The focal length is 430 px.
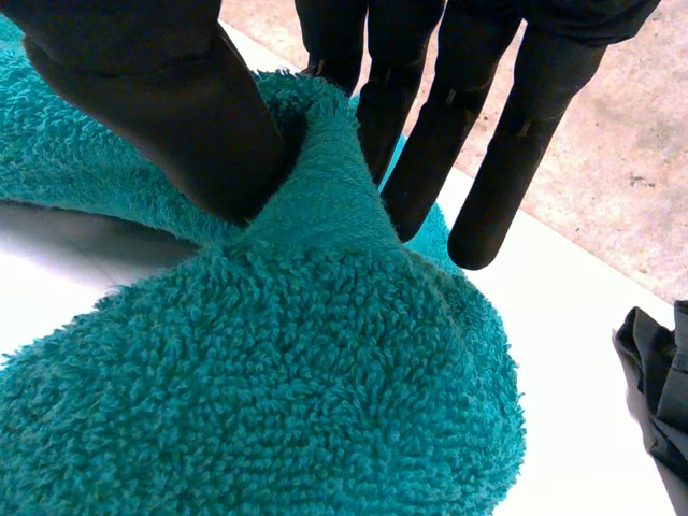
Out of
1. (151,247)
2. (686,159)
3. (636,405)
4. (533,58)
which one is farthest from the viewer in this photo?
(686,159)

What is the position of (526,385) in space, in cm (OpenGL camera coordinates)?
(9.4, -6.6, -21.3)

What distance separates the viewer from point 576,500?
163 mm

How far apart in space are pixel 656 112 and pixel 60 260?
2.017ft

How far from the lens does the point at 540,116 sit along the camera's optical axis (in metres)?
0.11

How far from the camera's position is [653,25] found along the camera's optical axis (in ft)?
1.57

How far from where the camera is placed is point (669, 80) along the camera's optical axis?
1.594ft

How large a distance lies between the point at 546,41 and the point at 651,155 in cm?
53.6

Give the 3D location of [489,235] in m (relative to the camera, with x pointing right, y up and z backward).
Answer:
(0.042, 0.005, -0.119)

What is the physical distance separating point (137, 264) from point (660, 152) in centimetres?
59.6

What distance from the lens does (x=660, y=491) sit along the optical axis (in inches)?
7.59

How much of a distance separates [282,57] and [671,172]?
22.49 inches

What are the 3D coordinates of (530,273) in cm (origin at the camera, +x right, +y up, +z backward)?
(16.3, -1.6, -36.3)

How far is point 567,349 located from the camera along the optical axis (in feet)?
0.89

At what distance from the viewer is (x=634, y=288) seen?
0.52 metres

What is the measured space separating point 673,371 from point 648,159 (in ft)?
1.32

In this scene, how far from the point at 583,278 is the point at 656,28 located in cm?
30.5

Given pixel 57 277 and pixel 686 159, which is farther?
pixel 686 159

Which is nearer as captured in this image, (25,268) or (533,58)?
(533,58)

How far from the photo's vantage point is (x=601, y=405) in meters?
0.23

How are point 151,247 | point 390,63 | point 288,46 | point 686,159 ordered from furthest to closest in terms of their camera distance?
point 288,46, point 686,159, point 151,247, point 390,63

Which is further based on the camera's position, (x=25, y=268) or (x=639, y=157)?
(x=639, y=157)

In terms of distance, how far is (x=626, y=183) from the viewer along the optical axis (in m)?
0.53
